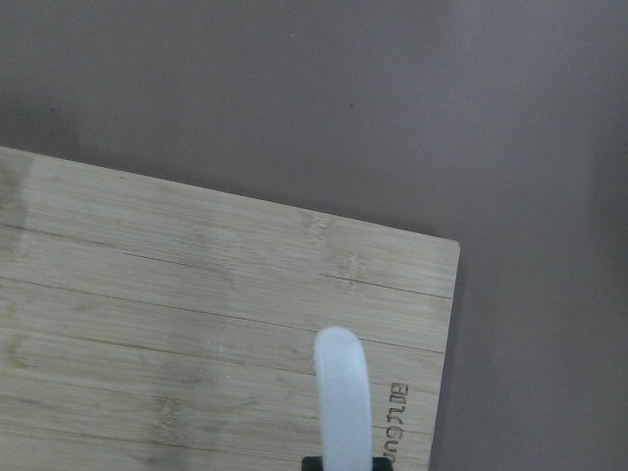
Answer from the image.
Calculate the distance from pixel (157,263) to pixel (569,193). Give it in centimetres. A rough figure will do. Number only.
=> 26
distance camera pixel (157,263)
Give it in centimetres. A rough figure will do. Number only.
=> 23
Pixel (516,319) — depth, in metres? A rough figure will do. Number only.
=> 0.28
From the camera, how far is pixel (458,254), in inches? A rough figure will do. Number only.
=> 10
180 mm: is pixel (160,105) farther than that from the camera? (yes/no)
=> Yes.
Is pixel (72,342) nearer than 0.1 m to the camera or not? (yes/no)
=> No.
